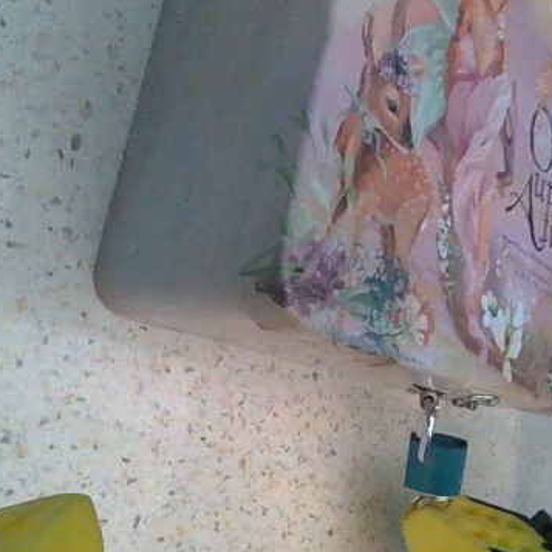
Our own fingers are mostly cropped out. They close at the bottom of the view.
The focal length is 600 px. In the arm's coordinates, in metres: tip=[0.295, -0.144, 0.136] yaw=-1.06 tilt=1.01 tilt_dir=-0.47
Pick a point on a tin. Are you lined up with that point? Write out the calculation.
Tin: pixel (442, 153)
Spot straight below the gripper: (7, 430)
Offset right in the picture: about 0.088 m
Offset up in the picture: about 0.082 m
Picture right, in the arm's axes = (cos(yaw), sin(yaw)) = (cos(-1.06), sin(-1.06)) = (0.489, -0.872)
Picture up, in the arm's axes = (-sin(yaw), cos(yaw)) = (0.872, 0.489)
Move = offset right * picture right + offset up * picture up = 0.088 * (0.489, -0.872) + 0.082 * (0.872, 0.489) = (0.115, -0.037) m
Goal = tip + move = (0.295, -0.144) + (0.115, -0.037) = (0.410, -0.181) m
Length of the move = sqrt(0.115^2 + (-0.037)^2) = 0.121 m
Lined up (within 0.02 m)? 0.121 >= 0.02, so no
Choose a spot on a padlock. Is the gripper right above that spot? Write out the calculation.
Padlock: pixel (435, 460)
Spot straight below the gripper: (7, 430)
Offset right in the picture: about 0.150 m
Offset up in the picture: about -0.028 m
Picture right, in the arm's axes = (cos(yaw), sin(yaw)) = (cos(-1.06), sin(-1.06)) = (0.489, -0.872)
Picture up, in the arm's axes = (-sin(yaw), cos(yaw)) = (0.872, 0.489)
Move = offset right * picture right + offset up * picture up = 0.150 * (0.489, -0.872) + (-0.028) * (0.872, 0.489) = (0.049, -0.144) m
Goal = tip + move = (0.295, -0.144) + (0.049, -0.144) = (0.344, -0.288) m
Length of the move = sqrt(0.049^2 + (-0.144)^2) = 0.152 m
Lined up (within 0.02 m)? 0.152 >= 0.02, so no
